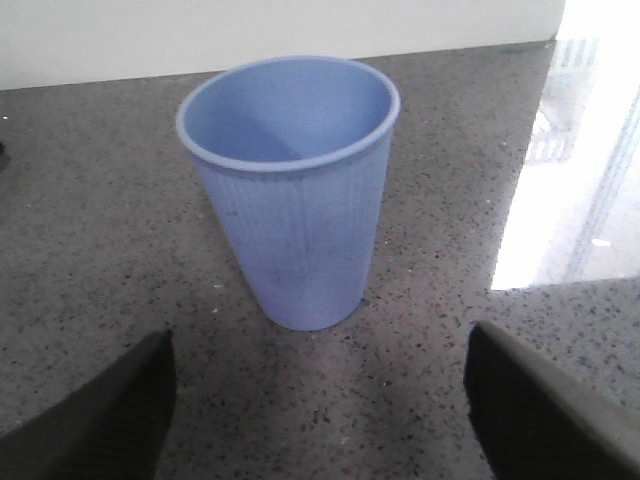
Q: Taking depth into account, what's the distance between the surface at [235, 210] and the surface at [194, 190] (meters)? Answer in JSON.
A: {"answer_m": 0.158}
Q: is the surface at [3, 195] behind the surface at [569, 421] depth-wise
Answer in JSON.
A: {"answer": true}
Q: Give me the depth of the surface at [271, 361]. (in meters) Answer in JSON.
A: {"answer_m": 0.222}
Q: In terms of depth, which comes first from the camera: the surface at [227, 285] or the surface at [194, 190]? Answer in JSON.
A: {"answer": "surface at [227, 285]"}
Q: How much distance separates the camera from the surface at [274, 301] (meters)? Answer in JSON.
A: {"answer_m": 0.216}
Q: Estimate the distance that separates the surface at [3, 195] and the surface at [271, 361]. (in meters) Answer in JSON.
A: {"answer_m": 0.235}
